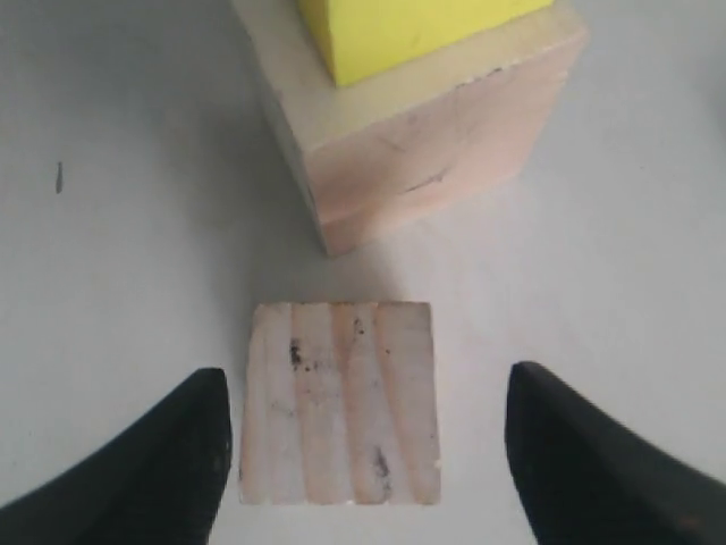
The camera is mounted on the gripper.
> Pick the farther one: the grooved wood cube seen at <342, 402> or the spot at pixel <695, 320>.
The spot at pixel <695, 320>.
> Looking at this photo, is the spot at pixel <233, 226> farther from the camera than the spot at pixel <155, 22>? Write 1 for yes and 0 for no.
0
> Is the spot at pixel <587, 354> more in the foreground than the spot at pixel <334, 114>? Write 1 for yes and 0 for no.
0
